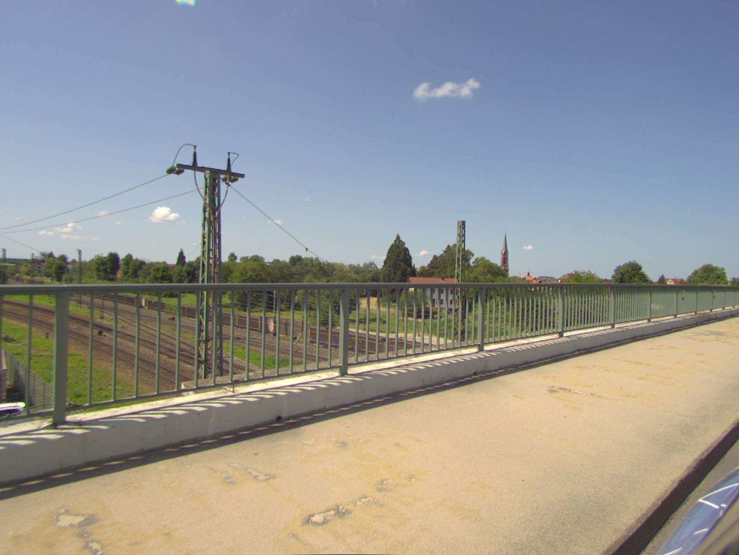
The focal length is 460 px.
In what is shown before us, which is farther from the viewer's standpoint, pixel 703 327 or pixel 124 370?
pixel 124 370

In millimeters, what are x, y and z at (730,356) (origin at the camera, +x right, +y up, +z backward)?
(5998, -1257, -8014)

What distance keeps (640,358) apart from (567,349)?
1.06 meters

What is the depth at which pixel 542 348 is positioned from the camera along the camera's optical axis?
712 cm

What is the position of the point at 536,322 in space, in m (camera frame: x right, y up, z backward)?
(2.63, -0.68, -7.42)

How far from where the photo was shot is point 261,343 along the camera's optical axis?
189 ft

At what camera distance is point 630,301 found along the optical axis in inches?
411

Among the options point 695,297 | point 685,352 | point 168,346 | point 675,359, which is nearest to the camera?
point 675,359

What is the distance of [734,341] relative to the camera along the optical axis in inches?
387

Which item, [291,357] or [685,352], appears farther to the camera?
[291,357]

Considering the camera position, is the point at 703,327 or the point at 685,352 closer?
the point at 685,352

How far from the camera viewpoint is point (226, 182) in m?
16.3

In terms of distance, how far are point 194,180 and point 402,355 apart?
1537 inches

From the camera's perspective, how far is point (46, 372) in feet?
119

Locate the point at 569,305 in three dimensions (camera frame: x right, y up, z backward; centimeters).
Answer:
(346, -47, -821)

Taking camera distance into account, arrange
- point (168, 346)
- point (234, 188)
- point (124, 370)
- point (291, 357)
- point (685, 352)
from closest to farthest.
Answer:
point (685, 352) → point (234, 188) → point (124, 370) → point (291, 357) → point (168, 346)

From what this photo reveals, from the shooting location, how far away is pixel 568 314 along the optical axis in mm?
8243

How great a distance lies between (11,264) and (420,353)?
4264 centimetres

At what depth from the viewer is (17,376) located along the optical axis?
29881 mm

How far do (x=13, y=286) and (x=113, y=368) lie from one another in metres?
44.2

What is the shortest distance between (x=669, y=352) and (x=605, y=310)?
1346mm

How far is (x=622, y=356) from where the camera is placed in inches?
299

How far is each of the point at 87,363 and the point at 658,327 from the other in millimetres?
45169
